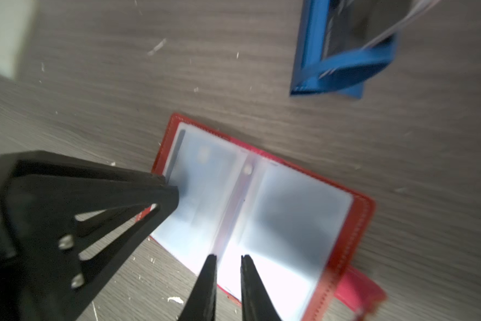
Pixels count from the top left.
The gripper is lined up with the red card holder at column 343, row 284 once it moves 3 in to the right and 1 in down.
